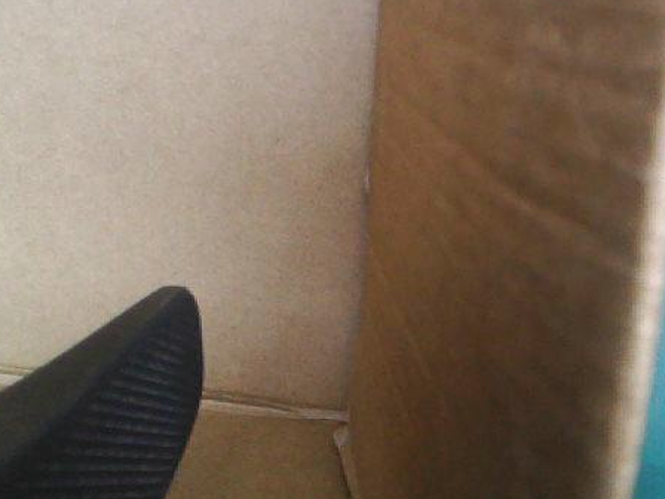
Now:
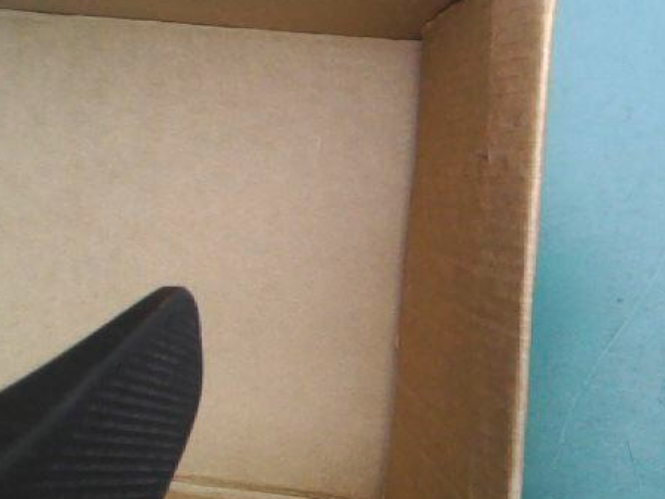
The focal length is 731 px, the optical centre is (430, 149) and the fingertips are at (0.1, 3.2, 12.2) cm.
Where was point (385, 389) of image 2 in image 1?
[343, 251]
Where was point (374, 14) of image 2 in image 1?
out of view
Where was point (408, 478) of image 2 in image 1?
[379, 418]
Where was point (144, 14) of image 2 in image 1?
out of view
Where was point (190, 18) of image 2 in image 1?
out of view
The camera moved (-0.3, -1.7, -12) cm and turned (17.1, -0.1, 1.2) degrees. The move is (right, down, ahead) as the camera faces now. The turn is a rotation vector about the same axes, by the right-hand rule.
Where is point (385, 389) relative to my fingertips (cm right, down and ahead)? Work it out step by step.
In image 1: (343, 251)
Lens distortion: small
With the camera's turn undone = (343, 251) rotated by (-17.1, 0.1, -1.2) degrees = (341, 493)
Parallax in y = 493 - 389 = 104 px
Pixels from centre = 493 - 149 = 344 px
Depth = (focal length * move down - pixels from centre * move ahead) / parallax = (731 * (-1.7) - 344 * (-12)) / 104 = (-1242.7 - (-4128)) / 104 = 2885.3 / 104 = 27.7 cm
Right of the camera = (x - centre x) * depth / focal length = (385 - 430) * 27.7 / 731 = -1.7 cm
Down from the camera = (y - centre y) * depth / focal length = (389 - 149) * 27.7 / 731 = 9.1 cm
From the fingertips = (right, down, depth) - fingertips = (-1.7, 9.1, 27.7) - (0.1, 3.2, 12.2) = (-1.8, 5.9, 15.5) cm
Would closing now pinch that exact spot? no
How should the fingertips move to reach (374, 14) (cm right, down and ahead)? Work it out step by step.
In image 1: out of view, so can't triangulate
Depth by eye ~ 25.3 cm
Right of the camera = (x - centre x) * depth / focal length = (374 - 430) * 25.3 / 731 = -1.9 cm
Down from the camera = (y - centre y) * depth / focal length = (14 - 149) * 25.3 / 731 = -4.7 cm
From the fingertips = (right, down, depth) - fingertips = (-1.9, -4.7, 25.3) - (0.1, 3.2, 12.2) = (-2.0, -7.9, 13.1) cm
Would closing now pinch that exact spot? no
